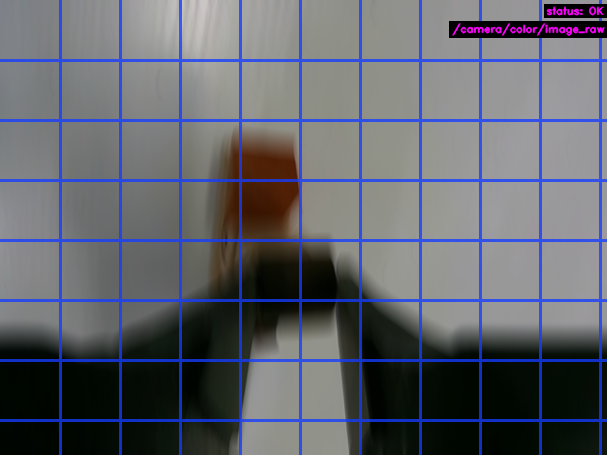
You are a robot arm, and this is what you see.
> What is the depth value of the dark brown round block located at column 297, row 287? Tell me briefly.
I'd estimate 5.7 in.
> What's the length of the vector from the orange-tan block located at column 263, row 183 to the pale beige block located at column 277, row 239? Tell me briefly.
1.0 in or so.
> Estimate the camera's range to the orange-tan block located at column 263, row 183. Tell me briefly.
Approximately 6.3 in.
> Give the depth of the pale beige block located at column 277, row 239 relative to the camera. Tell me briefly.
Around 6.7 in.
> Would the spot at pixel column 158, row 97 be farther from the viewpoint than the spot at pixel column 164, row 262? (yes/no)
No
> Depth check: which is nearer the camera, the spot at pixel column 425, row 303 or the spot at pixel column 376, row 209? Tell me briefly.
The spot at pixel column 376, row 209 is nearer the lens.
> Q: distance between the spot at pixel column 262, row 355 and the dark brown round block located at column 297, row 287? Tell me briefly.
Just about 5.7 in.
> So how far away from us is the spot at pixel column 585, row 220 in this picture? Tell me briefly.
Estimated at 13.5 in.
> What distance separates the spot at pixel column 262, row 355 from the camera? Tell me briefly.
The camera is 10.5 in from the spot at pixel column 262, row 355.
